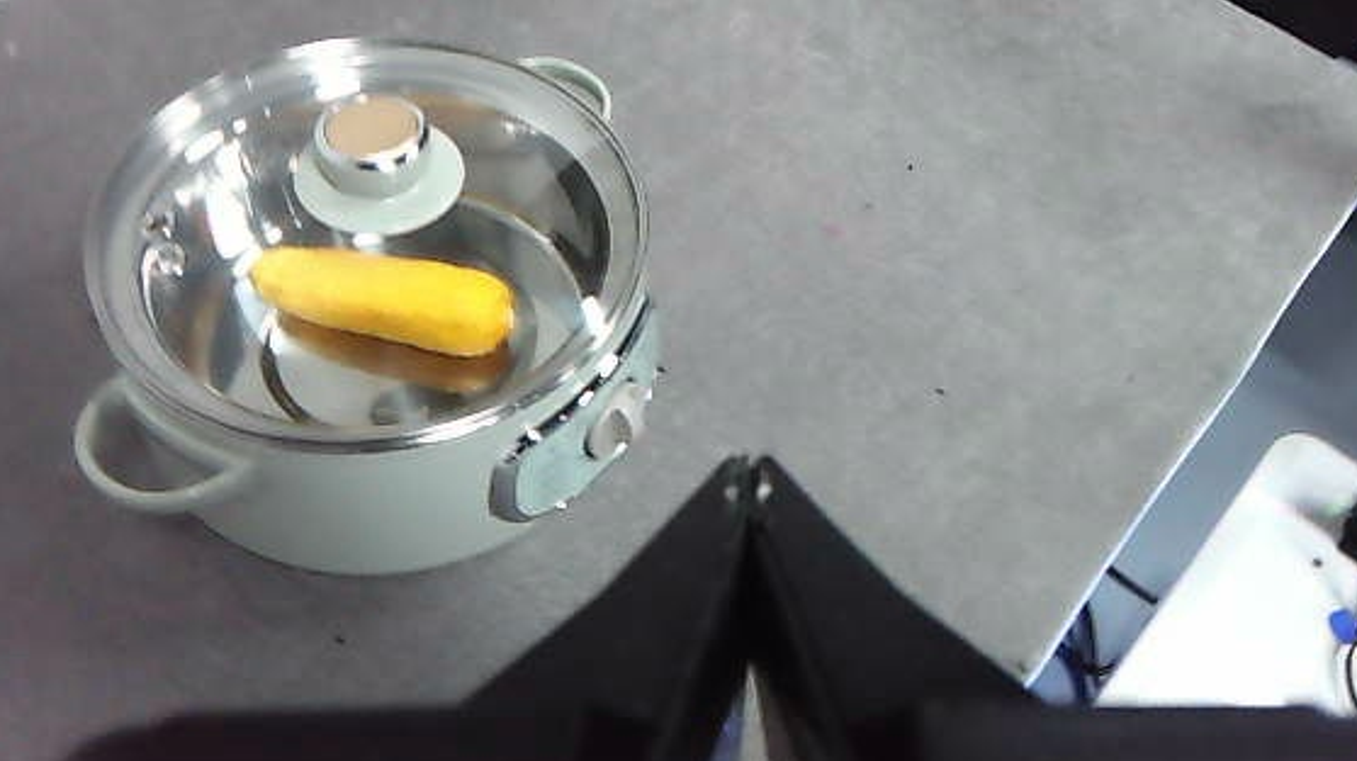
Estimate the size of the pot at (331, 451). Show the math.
Physical span ~ 23.7 cm
Opposite edges: (88, 292), (656, 322)
Apparent span = sqrt((656 - 88)**2 + (322 - 292)**2) = 569 px
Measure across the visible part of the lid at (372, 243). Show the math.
Physical span ~ 23.6 cm
Opposite edges: (86, 243), (643, 243)
Apparent span = 643 - 86 = 557 px
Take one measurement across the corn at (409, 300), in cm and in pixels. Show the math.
Physical span ~ 12.9 cm
Opposite edges: (254, 265), (511, 323)
Apparent span = sqrt((511 - 254)**2 + (323 - 265)**2) = 263 px
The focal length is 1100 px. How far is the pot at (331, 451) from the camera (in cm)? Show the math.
Depth = focal length * physical span / apparent span = 1100 * 23.7 / 569 = 45.8 cm
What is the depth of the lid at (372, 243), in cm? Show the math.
Depth = focal length * physical span / apparent span = 1100 * 23.6 / 557 = 46.6 cm
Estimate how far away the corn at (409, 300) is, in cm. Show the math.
Depth = focal length * physical span / apparent span = 1100 * 12.9 / 263 = 54.0 cm
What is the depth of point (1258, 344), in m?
0.707
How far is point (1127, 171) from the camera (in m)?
0.790
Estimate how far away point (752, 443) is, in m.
0.612
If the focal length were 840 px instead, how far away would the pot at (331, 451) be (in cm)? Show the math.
Depth = focal length * physical span / apparent span = 840 * 23.7 / 569 = 35.0 cm
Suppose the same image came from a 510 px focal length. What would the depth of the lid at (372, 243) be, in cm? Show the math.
Depth = focal length * physical span / apparent span = 510 * 23.6 / 557 = 21.6 cm
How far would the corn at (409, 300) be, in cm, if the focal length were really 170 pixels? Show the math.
Depth = focal length * physical span / apparent span = 170 * 12.9 / 263 = 8.3 cm
